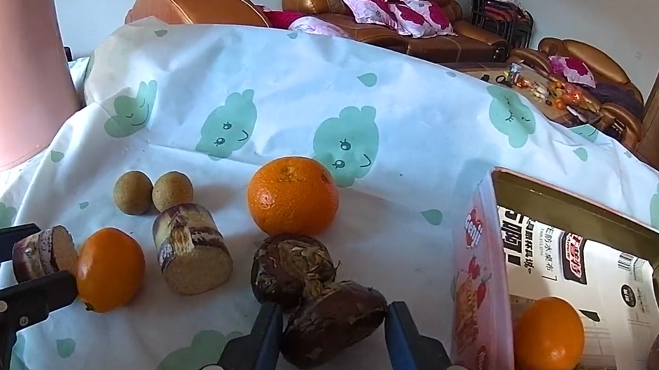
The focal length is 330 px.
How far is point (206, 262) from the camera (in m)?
0.134
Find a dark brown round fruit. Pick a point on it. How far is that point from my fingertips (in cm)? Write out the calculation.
Where the fingertips would meet: at (334, 316), depth ≈ 12.9 cm
Dark brown round fruit: at (290, 267), depth ≈ 13.7 cm
Ahead = object depth - fingertip depth = 13.7 - 12.9 = 0.8 cm
Right of the fingertips ≈ -1.8 cm
Down from the fingertips ≈ -1.9 cm
Distance = √(ahead² + right² + down²) = √(0.8² + (-1.8)² + (-1.9)²) = 2.7 cm
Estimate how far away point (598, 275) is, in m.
0.171
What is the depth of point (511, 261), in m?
0.173
